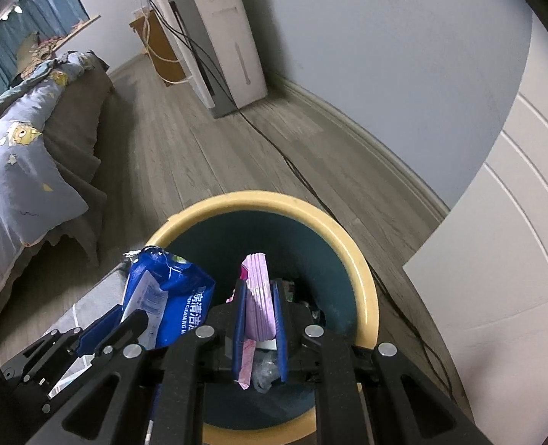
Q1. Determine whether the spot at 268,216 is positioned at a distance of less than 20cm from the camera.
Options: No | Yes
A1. No

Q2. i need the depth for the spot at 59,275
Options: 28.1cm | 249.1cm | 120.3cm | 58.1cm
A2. 58.1cm

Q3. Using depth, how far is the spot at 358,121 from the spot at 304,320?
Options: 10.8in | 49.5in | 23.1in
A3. 23.1in

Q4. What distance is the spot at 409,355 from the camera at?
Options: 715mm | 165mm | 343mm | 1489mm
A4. 343mm

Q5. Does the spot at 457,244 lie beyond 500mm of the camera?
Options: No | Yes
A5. No

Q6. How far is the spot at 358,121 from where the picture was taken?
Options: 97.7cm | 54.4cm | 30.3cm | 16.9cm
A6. 54.4cm

